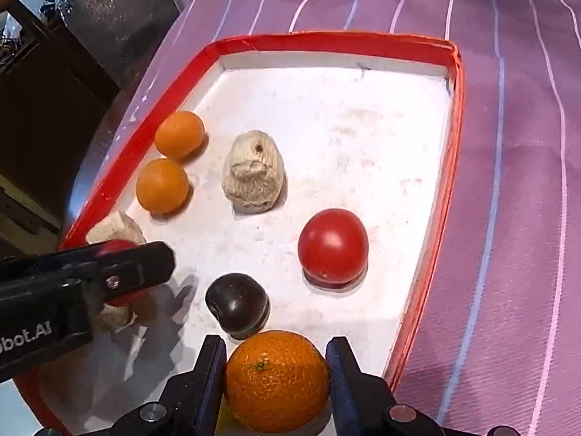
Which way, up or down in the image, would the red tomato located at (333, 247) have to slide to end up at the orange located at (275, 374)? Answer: down
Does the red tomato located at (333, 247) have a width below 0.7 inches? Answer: no
